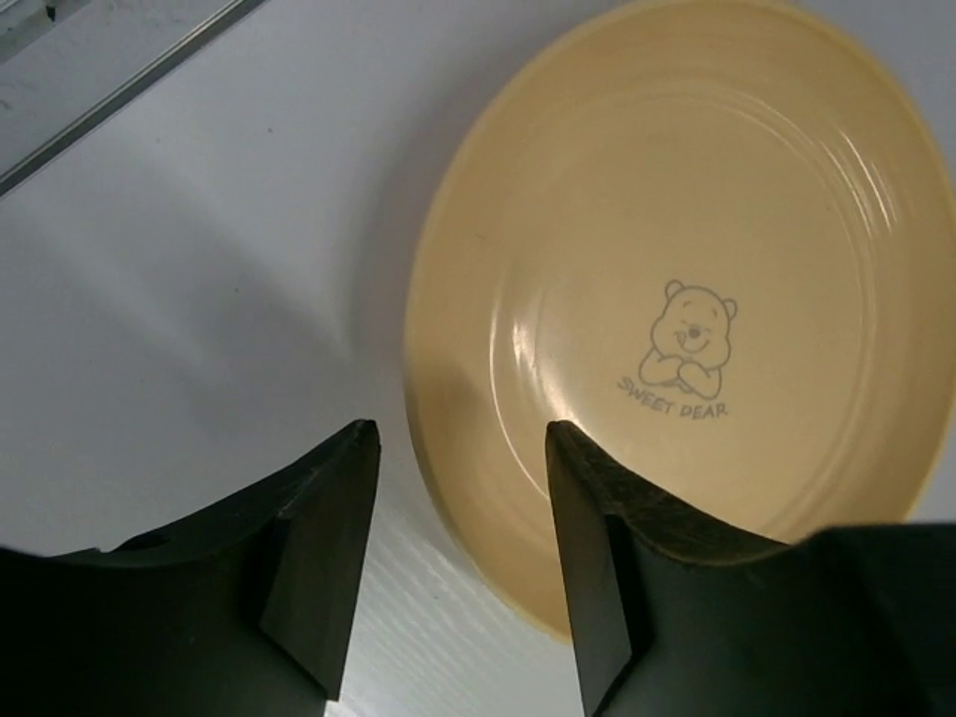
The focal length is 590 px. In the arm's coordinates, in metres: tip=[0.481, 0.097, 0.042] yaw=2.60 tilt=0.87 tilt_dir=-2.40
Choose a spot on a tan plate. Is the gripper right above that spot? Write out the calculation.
Tan plate: pixel (689, 247)
Spot straight below the gripper: (451, 425)
Error right in the image ≈ 0.083 m
Error up in the image ≈ 0.052 m
Image right, in the arm's axes = (cos(yaw), sin(yaw)) = (cos(2.60), sin(2.60)) = (-0.857, 0.516)
Image up, in the arm's axes = (-sin(yaw), cos(yaw)) = (-0.516, -0.857)
Move = error right × image right + error up × image up = 0.083 × (-0.857, 0.516) + 0.052 × (-0.516, -0.857) = (-0.098, -0.002) m
Target = tip + move = (0.481, 0.097) + (-0.098, -0.002) = (0.383, 0.095) m
Distance to move = √((-0.098)² + (-0.002)²) = 0.098 m
Lined up (within 0.02 m)? 0.098 ≥ 0.02, so no
